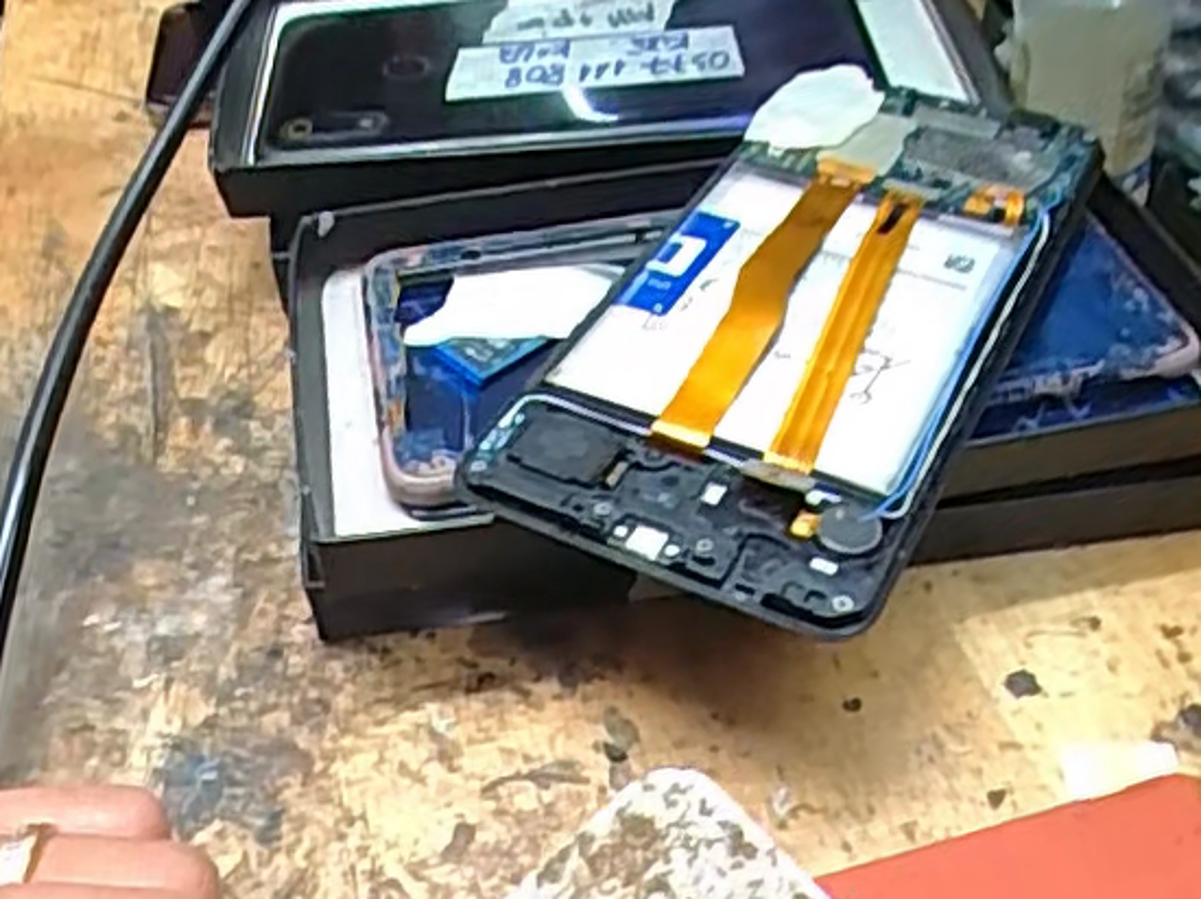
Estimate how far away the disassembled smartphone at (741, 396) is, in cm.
24.0
